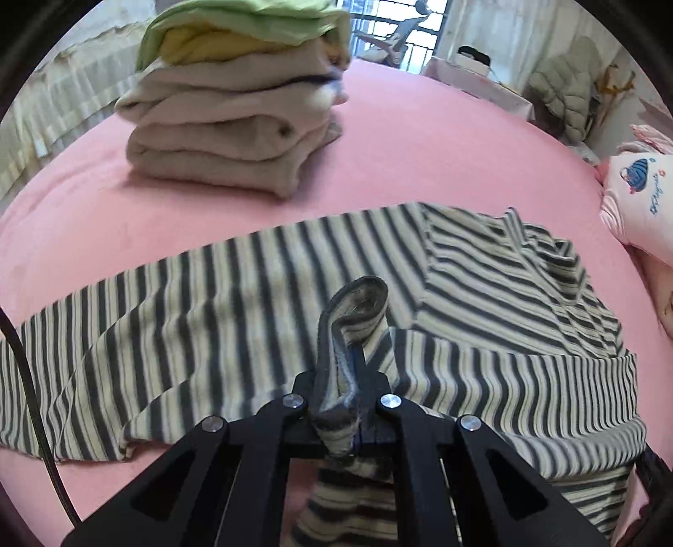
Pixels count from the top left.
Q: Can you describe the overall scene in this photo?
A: A black gripper is pinching part of a striped garment spread out on a pink surface in what looks like a bedroom. A stack of folded fabric sits farther back, and curtains and a window are visible in the background.
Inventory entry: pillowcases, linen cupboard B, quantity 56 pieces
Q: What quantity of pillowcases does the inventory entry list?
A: The entry lists 56 pieces.
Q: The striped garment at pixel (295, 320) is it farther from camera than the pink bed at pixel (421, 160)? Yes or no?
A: no
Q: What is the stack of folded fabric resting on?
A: The stack of folded fabric is resting on the pink bed.
